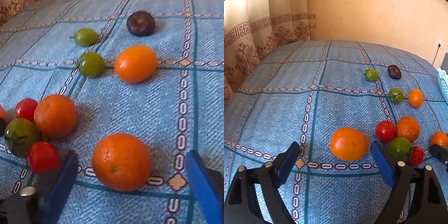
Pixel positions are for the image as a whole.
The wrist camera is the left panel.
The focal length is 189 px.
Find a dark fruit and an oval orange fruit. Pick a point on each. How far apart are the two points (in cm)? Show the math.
Dark fruit: at (141, 23), depth ≈ 23.7 cm
Oval orange fruit: at (135, 64), depth ≈ 17.2 cm
Gap in the image plane ≈ 7.3 cm
Depth gap = 23.7 - 17.2 = 6.5 cm
Total distance = √(gap in the image plane² + depth gap²) = √(7.3² + 6.5²) = 9.8 cm
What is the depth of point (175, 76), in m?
0.186
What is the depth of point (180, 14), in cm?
27.4
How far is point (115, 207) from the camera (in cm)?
11.4
